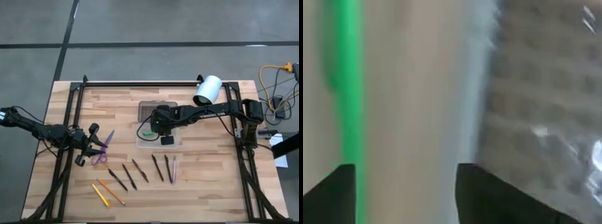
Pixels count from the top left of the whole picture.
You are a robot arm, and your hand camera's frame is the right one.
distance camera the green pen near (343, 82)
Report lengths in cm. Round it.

16 cm.

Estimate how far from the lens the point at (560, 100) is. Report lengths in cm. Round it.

21 cm.

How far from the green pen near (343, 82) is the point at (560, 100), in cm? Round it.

11 cm.

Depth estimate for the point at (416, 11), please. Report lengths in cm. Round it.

18 cm.

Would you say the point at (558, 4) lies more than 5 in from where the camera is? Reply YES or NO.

YES.

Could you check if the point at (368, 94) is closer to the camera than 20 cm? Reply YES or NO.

YES.

